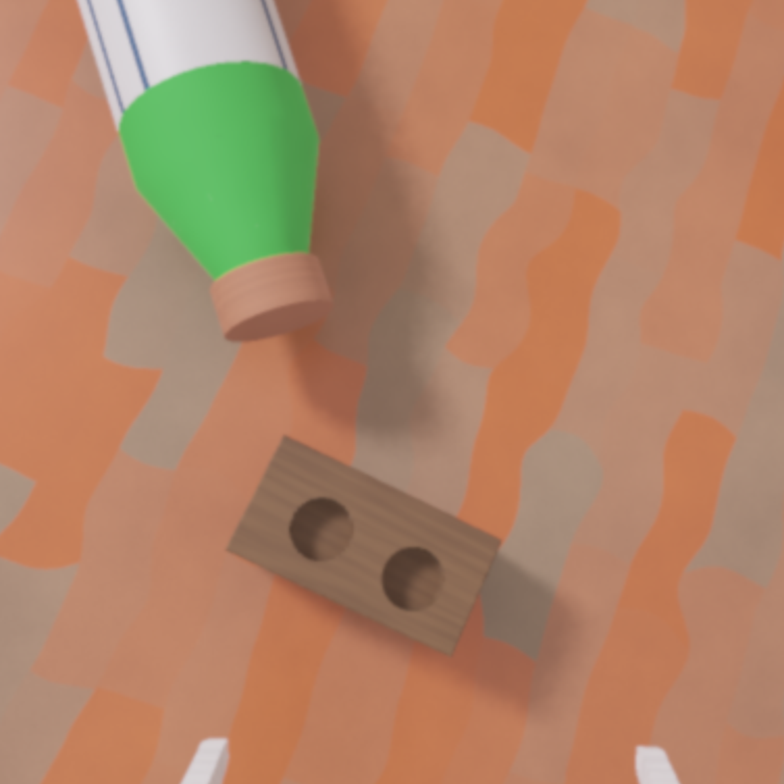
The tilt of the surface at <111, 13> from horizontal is 45 deg.
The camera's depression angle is 79 deg.
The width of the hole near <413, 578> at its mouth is 1.6 centimetres.
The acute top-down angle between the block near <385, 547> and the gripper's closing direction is 24 deg.
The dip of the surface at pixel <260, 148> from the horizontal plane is 30 deg.
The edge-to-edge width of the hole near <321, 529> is 1.6 centimetres.
